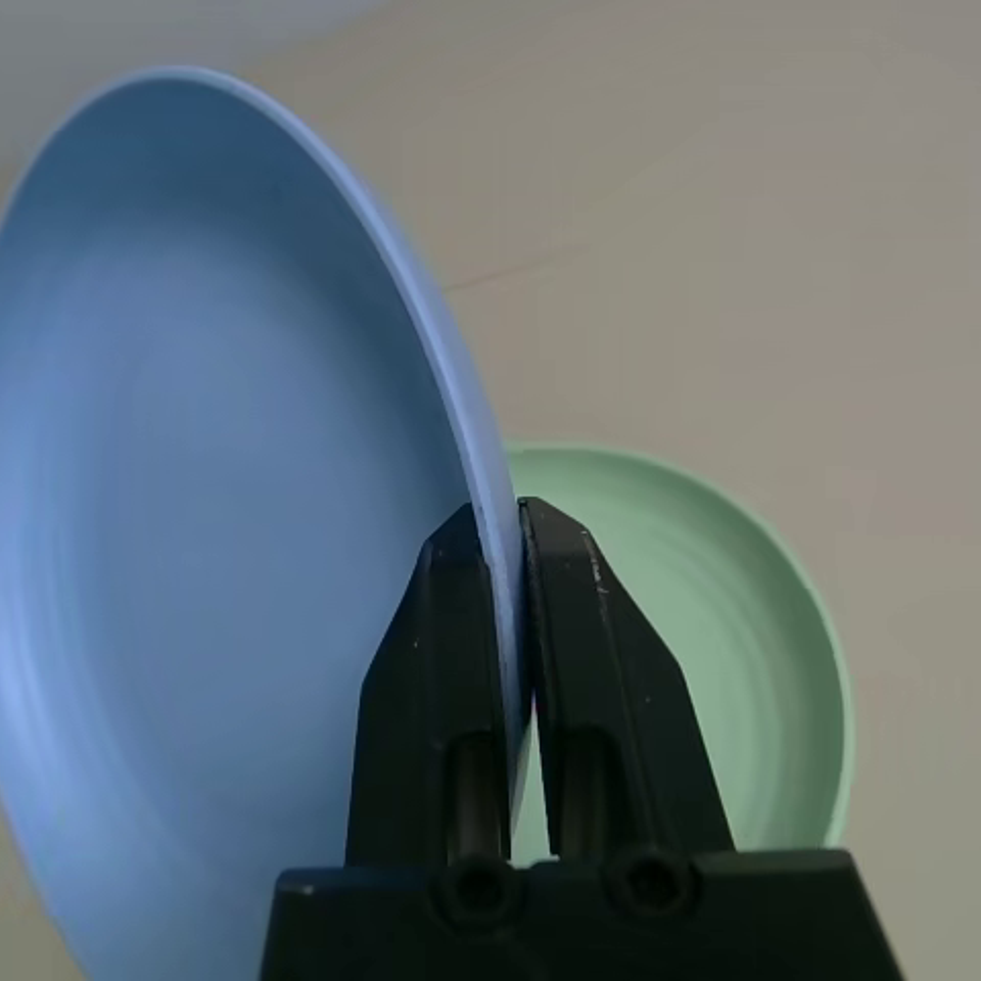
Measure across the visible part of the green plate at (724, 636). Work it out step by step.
True size ≈ 12.8 cm
Endpoints: (610, 452), (842, 825)
Size in the image = √((842 − 610)² + (825 − 452)²) = 439 px
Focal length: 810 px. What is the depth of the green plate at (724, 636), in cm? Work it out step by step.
Depth = focal length × true size / size in the image = 810 × 12.8 / 439 = 23.6 cm
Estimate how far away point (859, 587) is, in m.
0.23
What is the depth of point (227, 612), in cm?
18.5
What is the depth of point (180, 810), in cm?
18.3
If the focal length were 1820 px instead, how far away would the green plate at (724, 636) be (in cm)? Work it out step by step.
Depth = focal length × true size / size in the image = 1820 × 12.8 / 439 = 53.1 cm
